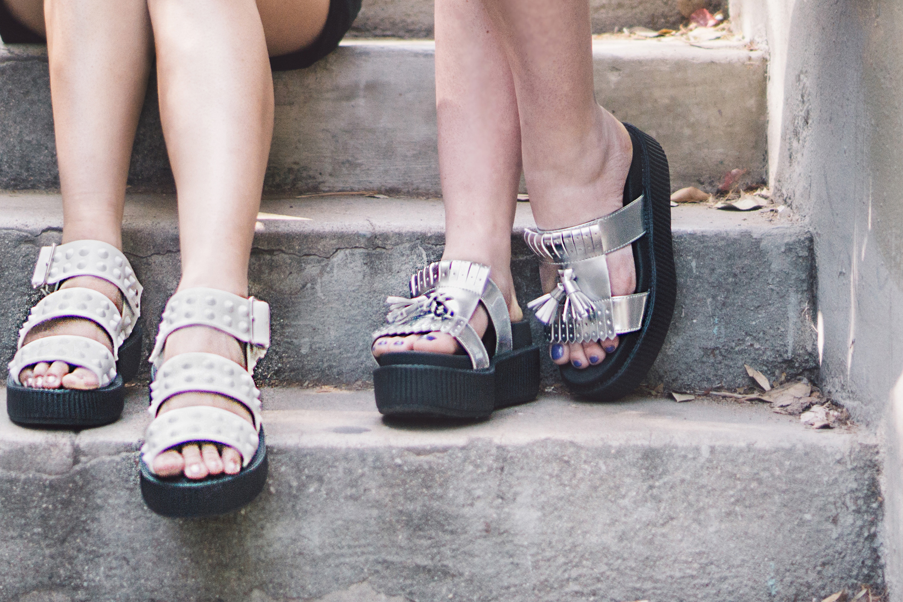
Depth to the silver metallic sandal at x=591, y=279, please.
It's about 1.39 metres away.
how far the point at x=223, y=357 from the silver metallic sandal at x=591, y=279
That's roughly 0.31 metres.
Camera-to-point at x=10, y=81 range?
Its depth is about 1.64 metres.
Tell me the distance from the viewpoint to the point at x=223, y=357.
1.31 metres or so.
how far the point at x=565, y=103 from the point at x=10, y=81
My estimate is 0.58 metres.
